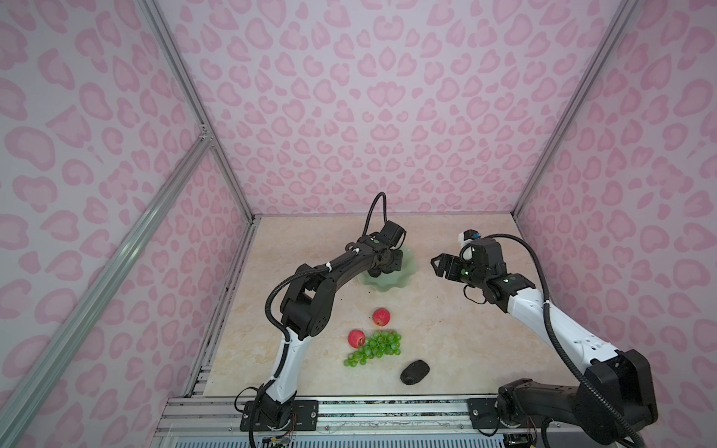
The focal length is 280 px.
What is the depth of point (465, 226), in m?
1.209
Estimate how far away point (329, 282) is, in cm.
56.4
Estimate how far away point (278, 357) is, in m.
0.612
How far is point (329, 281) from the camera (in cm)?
56.6
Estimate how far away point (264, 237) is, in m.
1.167
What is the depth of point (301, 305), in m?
0.573
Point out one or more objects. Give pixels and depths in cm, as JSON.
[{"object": "green grape bunch", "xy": [379, 344], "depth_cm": 82.9}]
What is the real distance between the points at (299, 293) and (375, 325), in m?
0.405
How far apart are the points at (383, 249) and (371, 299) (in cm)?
30.5
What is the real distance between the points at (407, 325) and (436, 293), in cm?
16.3
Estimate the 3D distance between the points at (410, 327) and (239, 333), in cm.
55.7
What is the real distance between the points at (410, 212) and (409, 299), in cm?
45.1
